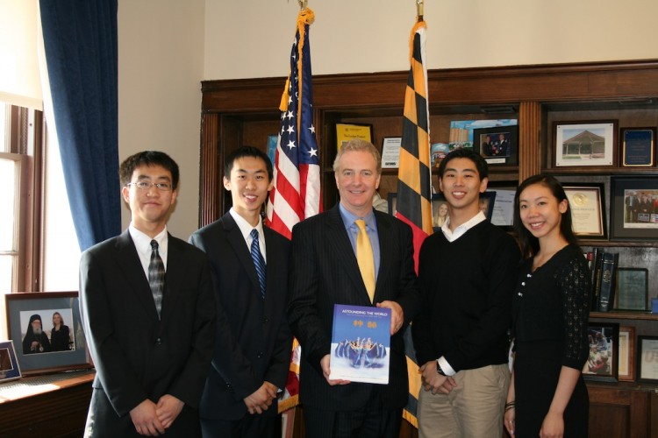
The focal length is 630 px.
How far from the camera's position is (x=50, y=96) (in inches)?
106

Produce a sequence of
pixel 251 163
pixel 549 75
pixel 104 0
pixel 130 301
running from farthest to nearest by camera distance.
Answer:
1. pixel 549 75
2. pixel 104 0
3. pixel 251 163
4. pixel 130 301

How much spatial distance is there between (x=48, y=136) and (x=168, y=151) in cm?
86

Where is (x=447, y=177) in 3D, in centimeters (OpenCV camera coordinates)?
(47, -16, 247)

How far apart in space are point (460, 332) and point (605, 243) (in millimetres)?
1548

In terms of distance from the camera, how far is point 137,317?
2.00 metres

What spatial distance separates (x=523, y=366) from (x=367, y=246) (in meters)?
0.70

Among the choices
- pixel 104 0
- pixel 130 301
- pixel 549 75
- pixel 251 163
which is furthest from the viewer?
pixel 549 75

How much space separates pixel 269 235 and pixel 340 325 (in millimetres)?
542

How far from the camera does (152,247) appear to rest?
212cm

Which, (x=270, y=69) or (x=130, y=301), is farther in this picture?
(x=270, y=69)

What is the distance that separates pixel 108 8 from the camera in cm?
295

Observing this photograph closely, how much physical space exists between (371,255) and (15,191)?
172 cm

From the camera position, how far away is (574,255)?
2.18 metres

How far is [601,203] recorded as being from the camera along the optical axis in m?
3.52

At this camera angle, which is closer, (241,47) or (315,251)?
(315,251)

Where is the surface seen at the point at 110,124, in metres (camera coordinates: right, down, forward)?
(-1.02, -0.44, 2.90)

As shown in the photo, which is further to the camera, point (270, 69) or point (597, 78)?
point (270, 69)

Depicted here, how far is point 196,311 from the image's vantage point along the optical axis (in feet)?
6.98

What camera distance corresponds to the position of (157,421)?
1.96m

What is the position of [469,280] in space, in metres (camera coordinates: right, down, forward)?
(0.53, 0.23, 2.34)

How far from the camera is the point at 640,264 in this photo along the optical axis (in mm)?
3615

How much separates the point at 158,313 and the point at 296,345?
1042 mm
